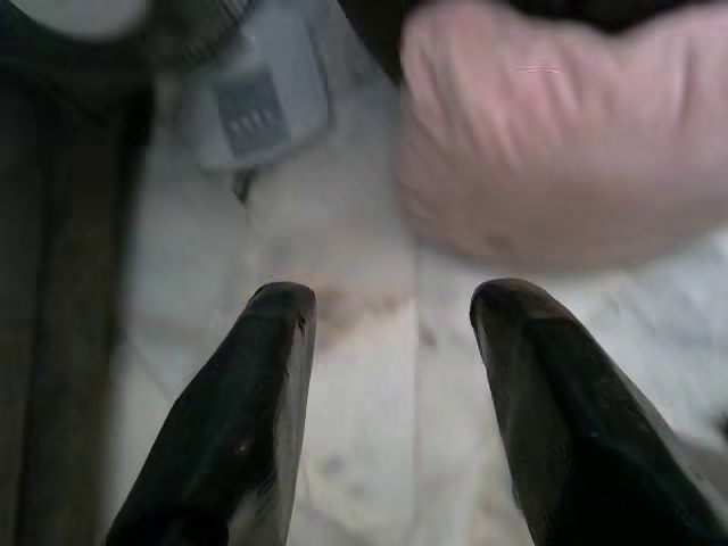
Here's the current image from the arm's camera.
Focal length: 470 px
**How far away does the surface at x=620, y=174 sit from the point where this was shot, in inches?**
Estimated at 15 in.

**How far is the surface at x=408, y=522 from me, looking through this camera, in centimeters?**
About 60 cm.

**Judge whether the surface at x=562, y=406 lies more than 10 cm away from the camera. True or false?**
false

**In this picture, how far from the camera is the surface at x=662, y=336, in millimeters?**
Around 585 mm.

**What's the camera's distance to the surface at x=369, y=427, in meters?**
Approximately 0.63 m.

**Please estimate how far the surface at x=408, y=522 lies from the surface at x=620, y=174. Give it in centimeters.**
About 49 cm.

